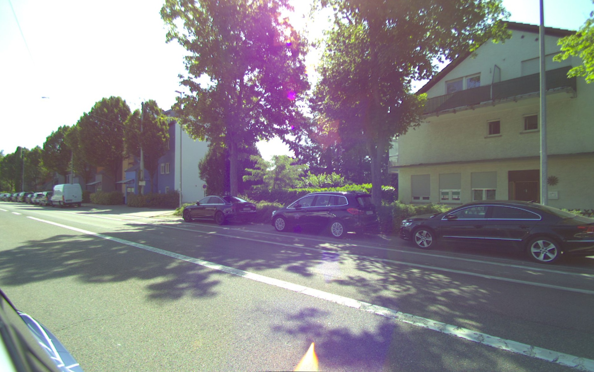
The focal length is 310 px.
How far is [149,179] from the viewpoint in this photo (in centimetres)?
3670

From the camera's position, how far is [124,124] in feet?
105

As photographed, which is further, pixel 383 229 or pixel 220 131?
pixel 220 131

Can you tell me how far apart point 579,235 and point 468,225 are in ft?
7.03

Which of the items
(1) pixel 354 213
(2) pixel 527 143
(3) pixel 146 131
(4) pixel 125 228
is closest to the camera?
(1) pixel 354 213

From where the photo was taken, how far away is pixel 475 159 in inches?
676

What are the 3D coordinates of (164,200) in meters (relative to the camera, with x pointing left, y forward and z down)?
(13.72, 33.10, 1.65)

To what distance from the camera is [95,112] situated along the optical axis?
37.7 metres

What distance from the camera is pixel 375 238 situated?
35.9ft

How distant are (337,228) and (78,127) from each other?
40.2m

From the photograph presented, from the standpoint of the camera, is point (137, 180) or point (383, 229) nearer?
point (383, 229)

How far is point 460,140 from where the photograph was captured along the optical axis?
17787mm

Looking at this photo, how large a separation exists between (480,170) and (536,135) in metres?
2.91

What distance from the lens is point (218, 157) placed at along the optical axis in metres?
25.1

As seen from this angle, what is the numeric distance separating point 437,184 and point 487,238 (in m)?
11.7

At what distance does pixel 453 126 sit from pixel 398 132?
759cm

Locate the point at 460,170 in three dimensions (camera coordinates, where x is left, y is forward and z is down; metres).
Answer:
(-9.68, 17.76, -0.83)

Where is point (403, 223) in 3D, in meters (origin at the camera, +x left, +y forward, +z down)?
(-3.44, 9.52, 1.17)

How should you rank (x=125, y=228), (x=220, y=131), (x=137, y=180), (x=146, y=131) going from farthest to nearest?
1. (x=137, y=180)
2. (x=146, y=131)
3. (x=220, y=131)
4. (x=125, y=228)

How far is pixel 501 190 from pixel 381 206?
794 cm

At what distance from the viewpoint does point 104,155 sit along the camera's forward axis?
37.2 metres

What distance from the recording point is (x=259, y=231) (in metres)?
13.0

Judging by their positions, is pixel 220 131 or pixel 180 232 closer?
pixel 180 232
